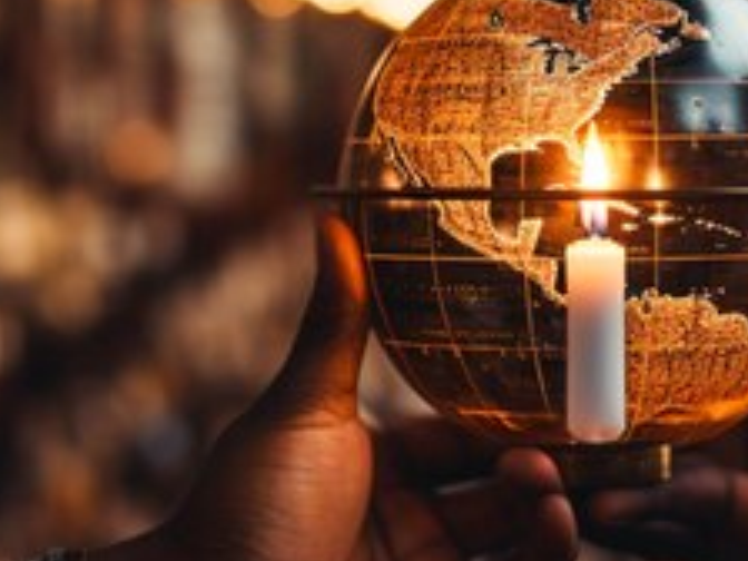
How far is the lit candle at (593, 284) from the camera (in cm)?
40.4
